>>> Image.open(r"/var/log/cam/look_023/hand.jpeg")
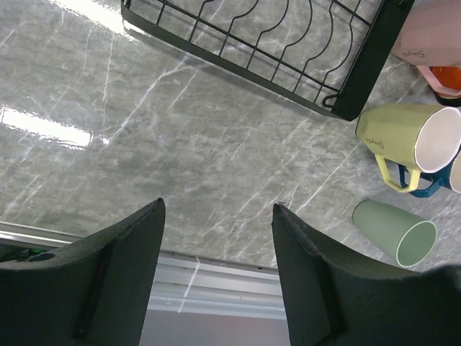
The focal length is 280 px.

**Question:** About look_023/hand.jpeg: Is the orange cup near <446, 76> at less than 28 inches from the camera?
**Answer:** Yep

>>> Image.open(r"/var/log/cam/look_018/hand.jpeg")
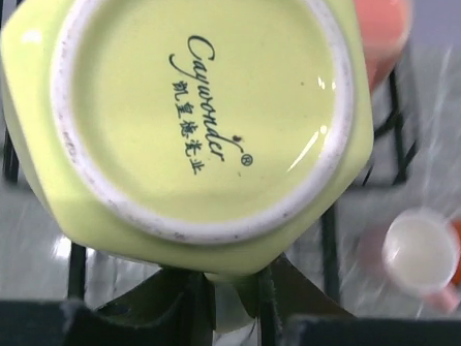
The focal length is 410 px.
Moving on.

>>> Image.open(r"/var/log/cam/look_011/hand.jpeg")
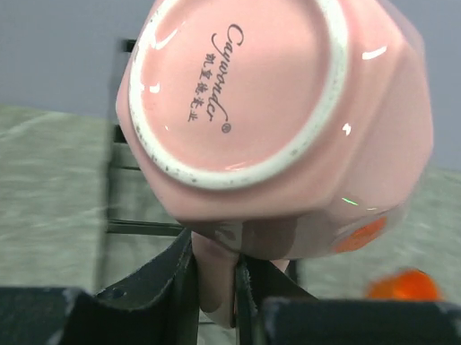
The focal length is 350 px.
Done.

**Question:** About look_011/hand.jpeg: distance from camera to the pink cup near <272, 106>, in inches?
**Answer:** 2.9 inches

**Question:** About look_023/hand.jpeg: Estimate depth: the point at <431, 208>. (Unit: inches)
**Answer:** 22.2 inches

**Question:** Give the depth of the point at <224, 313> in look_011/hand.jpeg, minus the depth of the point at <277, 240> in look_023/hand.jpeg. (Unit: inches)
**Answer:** -1.0 inches

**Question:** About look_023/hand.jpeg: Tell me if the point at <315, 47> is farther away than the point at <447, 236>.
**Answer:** Nope

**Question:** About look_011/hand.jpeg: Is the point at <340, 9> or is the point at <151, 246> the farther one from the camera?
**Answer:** The point at <151, 246>

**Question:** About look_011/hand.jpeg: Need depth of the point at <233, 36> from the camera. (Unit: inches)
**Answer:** 3.1 inches

